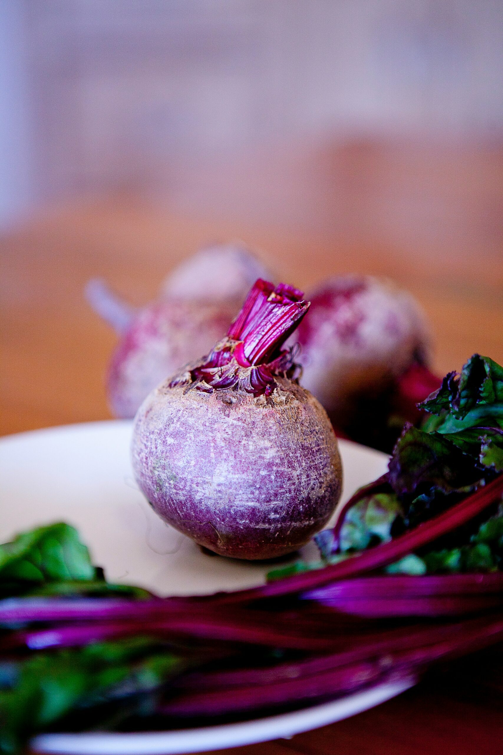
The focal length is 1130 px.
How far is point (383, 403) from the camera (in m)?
0.555
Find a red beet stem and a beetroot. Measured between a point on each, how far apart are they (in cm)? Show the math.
Red beet stem: at (266, 321), depth ≈ 41.8 cm
Beetroot: at (240, 440), depth ≈ 40.4 cm
Offset in the image plane ≈ 4.4 cm
Depth offset = 41.8 − 40.4 = 1.4 cm
Distance = √(offset in the image plane² + depth offset²) = √(4.4² + 1.4²) = 4.6 cm
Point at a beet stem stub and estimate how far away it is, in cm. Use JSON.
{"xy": [255, 341], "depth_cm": 41.8}
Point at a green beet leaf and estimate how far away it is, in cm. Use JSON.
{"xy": [430, 464], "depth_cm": 38.2}
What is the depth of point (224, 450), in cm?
40.3
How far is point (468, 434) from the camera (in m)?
0.399
